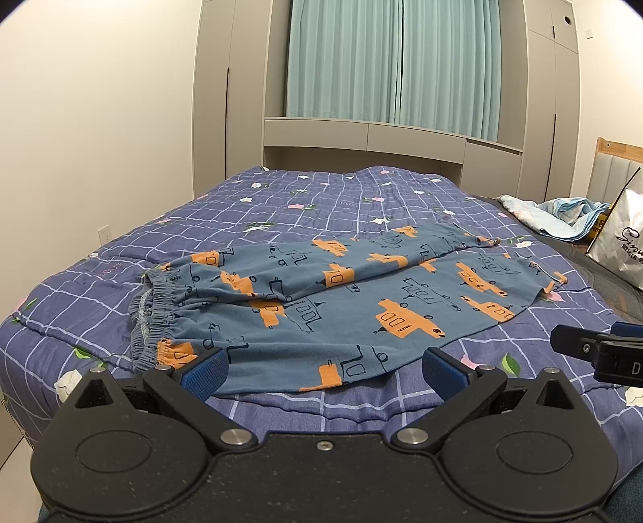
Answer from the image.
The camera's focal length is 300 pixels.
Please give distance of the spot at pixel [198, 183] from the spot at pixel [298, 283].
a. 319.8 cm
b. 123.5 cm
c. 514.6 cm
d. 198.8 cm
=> d.
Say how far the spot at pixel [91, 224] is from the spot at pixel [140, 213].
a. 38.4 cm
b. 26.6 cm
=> a.
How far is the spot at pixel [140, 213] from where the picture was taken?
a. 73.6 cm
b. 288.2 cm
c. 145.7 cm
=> c.
